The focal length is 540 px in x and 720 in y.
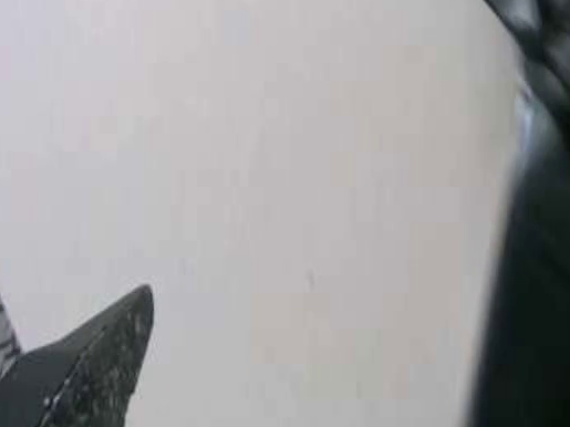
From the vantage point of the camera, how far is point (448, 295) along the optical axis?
22.9cm

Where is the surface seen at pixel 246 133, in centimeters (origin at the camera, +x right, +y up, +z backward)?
(-2.1, 3.4, -31.1)

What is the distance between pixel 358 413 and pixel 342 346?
0.03m

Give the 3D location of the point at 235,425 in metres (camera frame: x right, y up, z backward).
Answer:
(-0.032, -0.105, -0.355)

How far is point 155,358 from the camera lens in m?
0.41

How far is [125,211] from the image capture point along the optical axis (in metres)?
0.43

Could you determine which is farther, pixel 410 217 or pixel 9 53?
pixel 9 53

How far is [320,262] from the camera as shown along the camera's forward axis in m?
0.28

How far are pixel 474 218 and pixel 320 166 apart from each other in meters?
0.08

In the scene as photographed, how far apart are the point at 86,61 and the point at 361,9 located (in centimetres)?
27.5

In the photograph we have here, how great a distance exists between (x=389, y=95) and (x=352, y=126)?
2.3cm

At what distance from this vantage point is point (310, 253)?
28.4cm

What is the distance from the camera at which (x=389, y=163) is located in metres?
0.24

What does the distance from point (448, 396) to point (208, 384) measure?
186 mm

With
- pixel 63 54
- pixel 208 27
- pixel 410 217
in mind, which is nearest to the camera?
pixel 410 217

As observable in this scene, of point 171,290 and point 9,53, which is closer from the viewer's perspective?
point 171,290

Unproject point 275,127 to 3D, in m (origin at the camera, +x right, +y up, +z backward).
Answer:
(-0.005, 0.034, -0.292)

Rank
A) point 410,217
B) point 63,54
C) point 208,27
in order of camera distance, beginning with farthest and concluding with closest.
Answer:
point 63,54 → point 208,27 → point 410,217

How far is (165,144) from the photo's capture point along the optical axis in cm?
37.5

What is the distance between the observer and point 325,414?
0.963 ft

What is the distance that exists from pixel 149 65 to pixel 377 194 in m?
0.20

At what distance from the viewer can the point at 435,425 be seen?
0.24 meters

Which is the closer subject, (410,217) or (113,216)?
(410,217)
